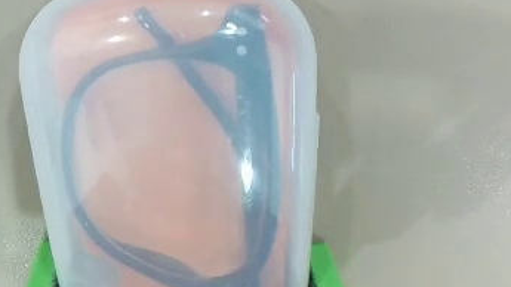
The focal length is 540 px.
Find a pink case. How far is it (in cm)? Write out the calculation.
Location: (166, 154)
Edge pixels: (45, 214), (311, 214)
Span in the image = 311 - 45 = 266 px
Physical span ≈ 5.9 cm
Distance from the camera = focal length × physical span / span in the image = 540 × 5.9 / 266 = 12.0 cm
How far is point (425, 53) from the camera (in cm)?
13.1
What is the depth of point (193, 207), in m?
0.114
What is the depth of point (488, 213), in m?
0.150
